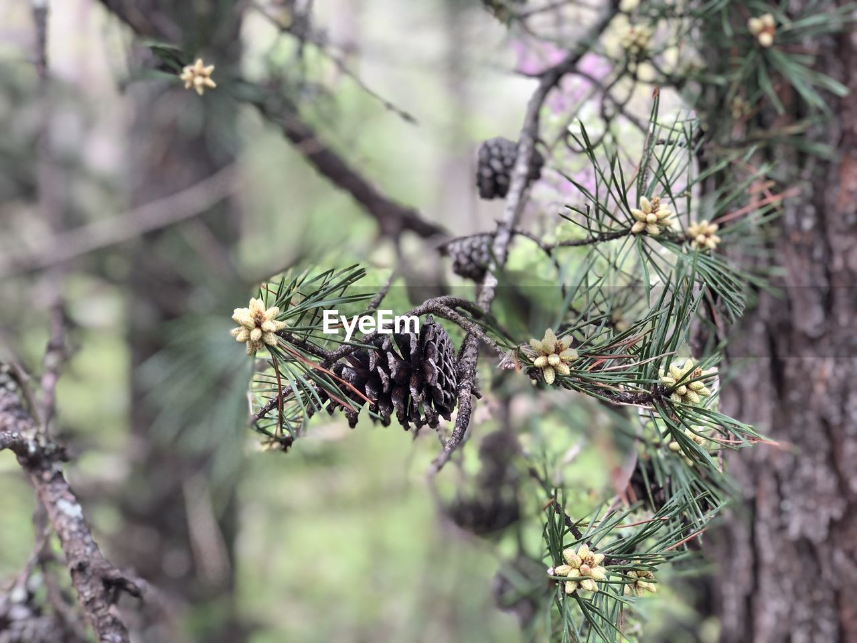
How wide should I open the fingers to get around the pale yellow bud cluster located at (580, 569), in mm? Probably around 21mm.
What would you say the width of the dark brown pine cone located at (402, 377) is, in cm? Just about 3.5cm.
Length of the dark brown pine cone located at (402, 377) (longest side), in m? Roughly 0.050m.
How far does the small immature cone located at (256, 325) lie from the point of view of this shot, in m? The camera is 0.295m from the small immature cone located at (256, 325).
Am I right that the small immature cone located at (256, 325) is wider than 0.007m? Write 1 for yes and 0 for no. 1
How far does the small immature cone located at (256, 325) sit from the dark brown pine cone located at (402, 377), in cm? ~5.5cm
